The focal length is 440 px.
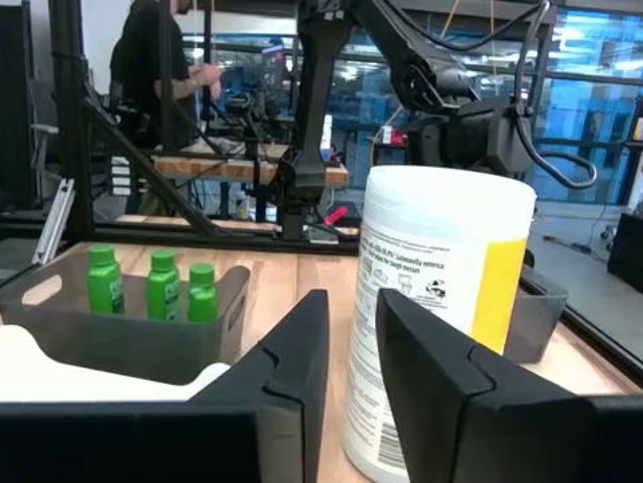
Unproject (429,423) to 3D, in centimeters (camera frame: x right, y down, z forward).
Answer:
(1.9, 3.1, 7.5)

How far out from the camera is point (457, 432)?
6.5 cm

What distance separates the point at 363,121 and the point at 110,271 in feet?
14.13

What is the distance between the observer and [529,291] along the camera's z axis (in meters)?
0.53

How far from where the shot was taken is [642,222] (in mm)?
3022

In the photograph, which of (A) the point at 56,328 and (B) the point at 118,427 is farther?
(A) the point at 56,328

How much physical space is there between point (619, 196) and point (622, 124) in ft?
2.36

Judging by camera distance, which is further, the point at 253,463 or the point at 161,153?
the point at 161,153

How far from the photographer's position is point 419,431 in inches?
3.14

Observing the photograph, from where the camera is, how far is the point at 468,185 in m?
0.26

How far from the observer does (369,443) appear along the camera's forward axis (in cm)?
30.0

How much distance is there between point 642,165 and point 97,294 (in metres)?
4.17

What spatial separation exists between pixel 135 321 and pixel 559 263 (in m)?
3.74

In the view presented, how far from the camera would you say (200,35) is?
4085 mm

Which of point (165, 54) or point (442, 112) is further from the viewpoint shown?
point (165, 54)

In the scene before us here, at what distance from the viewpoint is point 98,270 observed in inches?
16.66

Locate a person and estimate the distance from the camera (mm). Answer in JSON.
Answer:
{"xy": [139, 61], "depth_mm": 1817}

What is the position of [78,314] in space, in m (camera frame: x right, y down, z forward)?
(-0.191, 0.057, 0.340)
